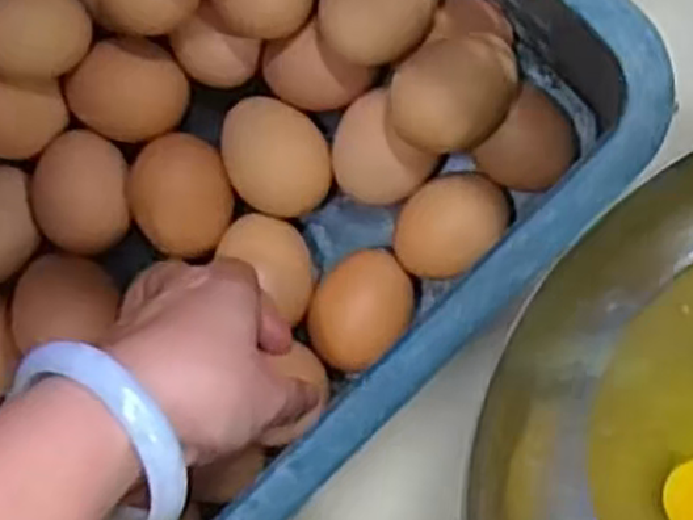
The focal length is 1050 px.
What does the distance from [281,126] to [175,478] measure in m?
0.182

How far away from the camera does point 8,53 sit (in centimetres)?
43.9

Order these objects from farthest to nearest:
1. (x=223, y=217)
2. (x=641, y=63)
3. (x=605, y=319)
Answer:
(x=223, y=217) → (x=605, y=319) → (x=641, y=63)

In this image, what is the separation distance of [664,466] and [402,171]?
0.167 metres

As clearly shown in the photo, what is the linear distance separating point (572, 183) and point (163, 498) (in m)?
0.150

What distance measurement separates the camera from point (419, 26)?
40.4 cm

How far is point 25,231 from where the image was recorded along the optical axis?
485 mm

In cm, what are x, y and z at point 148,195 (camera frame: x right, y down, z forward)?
(-8.4, -2.8, 46.3)

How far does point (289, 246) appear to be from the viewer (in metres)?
0.456

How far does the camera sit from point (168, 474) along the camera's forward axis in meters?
0.315

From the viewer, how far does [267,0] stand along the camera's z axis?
0.423 metres

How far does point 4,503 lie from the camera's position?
276mm

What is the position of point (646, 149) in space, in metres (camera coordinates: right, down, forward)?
(0.082, -0.030, 0.281)

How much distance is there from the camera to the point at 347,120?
445 mm

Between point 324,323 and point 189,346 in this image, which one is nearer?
point 189,346

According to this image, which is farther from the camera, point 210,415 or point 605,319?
point 605,319

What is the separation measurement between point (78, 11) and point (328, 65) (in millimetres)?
108

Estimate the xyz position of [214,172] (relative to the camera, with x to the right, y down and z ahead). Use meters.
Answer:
(-0.057, -0.038, 0.465)

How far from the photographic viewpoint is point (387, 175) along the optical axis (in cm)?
44.3

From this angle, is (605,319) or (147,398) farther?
(605,319)

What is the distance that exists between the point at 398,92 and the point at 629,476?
18.8 centimetres

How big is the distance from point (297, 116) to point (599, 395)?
6.93 inches

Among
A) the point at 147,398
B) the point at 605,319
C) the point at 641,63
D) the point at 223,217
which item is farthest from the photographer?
the point at 223,217
